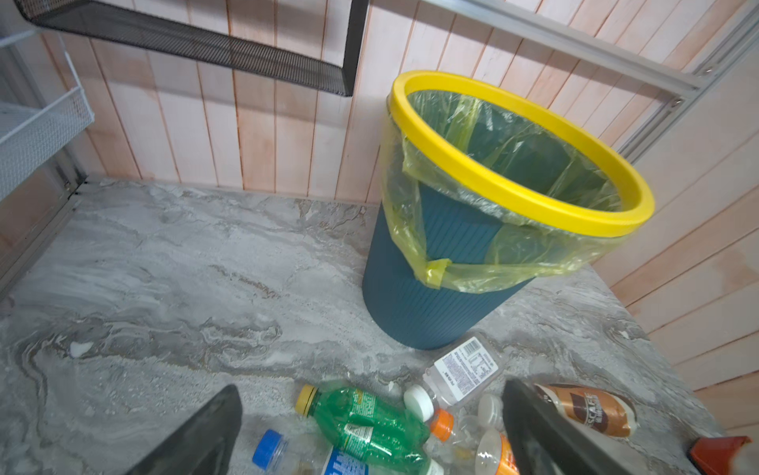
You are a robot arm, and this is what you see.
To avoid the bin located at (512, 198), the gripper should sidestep left.
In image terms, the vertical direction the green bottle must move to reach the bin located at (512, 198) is up.
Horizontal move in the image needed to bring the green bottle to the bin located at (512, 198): right.
